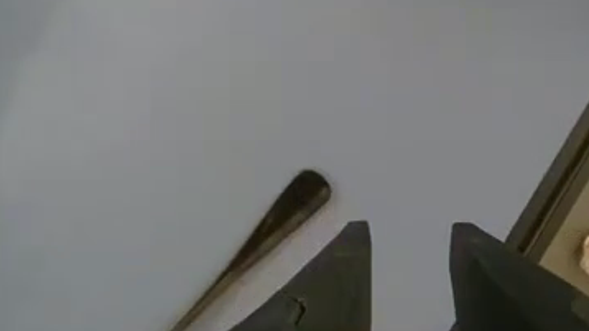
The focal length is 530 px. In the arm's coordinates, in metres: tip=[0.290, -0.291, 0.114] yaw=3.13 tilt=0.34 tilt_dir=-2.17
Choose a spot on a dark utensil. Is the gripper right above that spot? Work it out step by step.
Dark utensil: pixel (303, 198)
Where the gripper would land: (335, 179)
Error right in the picture ≈ -0.014 m
Error up in the picture ≈ -0.007 m
Picture right, in the arm's axes = (cos(yaw), sin(yaw)) = (cos(3.13), sin(3.13)) = (-1.000, 0.012)
Picture up, in the arm's axes = (-sin(yaw), cos(yaw)) = (-0.012, -1.000)
Move = error right × picture right + error up × picture up = -0.014 × (-1.000, 0.012) + (-0.007) × (-0.012, -1.000) = (0.014, 0.007) m
New position = tip + move = (0.290, -0.291) + (0.014, 0.007) = (0.304, -0.284) m
Distance to move = √(0.014² + 0.007²) = 0.016 m
Lined up (within 0.02 m)? 0.016 < 0.02, so yes
